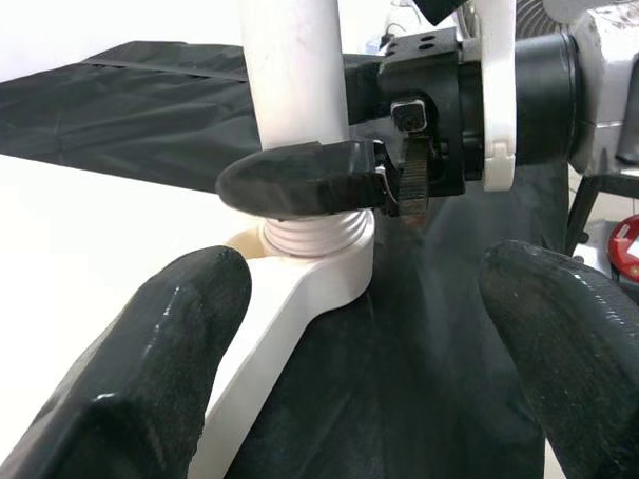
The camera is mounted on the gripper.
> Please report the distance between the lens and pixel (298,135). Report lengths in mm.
~161 millimeters
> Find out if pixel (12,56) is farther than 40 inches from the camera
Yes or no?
no
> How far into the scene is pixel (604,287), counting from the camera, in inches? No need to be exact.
~3 inches
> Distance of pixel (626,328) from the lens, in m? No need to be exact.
~0.06 meters
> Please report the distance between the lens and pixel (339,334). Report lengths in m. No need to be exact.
~0.20 meters
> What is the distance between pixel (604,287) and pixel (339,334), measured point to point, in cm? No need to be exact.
~15 centimeters
